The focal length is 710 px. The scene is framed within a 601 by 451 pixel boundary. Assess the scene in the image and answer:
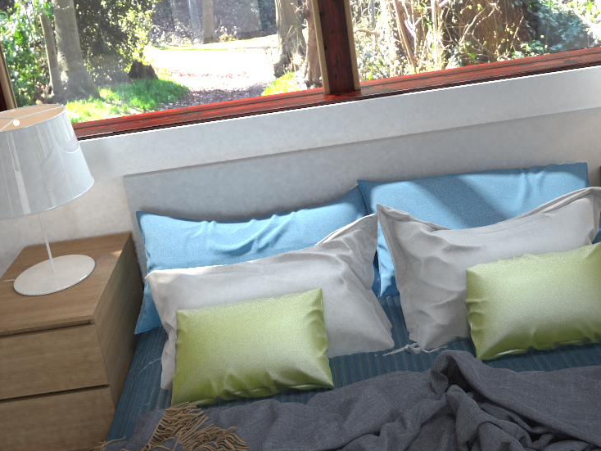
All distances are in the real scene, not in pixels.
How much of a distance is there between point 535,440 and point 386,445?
34 centimetres

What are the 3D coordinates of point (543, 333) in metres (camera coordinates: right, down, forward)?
(0.69, 0.30, 2.11)

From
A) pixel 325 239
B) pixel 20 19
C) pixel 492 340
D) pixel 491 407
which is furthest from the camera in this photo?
pixel 20 19

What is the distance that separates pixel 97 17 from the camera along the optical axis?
267cm

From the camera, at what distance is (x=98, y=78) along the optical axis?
9.09 feet

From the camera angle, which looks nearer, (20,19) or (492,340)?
(492,340)

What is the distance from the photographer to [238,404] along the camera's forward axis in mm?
2162

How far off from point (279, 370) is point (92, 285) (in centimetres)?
78

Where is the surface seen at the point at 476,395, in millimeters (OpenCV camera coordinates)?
(423, 402, 1808)

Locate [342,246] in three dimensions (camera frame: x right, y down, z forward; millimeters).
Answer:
(141, 67, 2425)

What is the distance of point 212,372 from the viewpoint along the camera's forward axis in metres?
2.14

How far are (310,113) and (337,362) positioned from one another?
0.95m

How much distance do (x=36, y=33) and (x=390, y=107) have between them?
1.40m

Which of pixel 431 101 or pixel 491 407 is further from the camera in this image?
pixel 431 101

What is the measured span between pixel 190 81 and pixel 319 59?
1.71ft

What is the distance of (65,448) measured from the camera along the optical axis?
99.0 inches

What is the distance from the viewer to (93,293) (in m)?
2.44

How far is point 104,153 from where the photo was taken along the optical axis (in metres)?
2.76

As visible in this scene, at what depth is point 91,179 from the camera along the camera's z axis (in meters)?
2.49

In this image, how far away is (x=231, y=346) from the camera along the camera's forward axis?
2.15 metres

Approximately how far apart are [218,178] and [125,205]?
0.39m

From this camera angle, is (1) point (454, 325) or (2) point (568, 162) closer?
(1) point (454, 325)

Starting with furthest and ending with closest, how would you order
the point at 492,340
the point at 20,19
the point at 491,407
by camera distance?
the point at 20,19, the point at 492,340, the point at 491,407
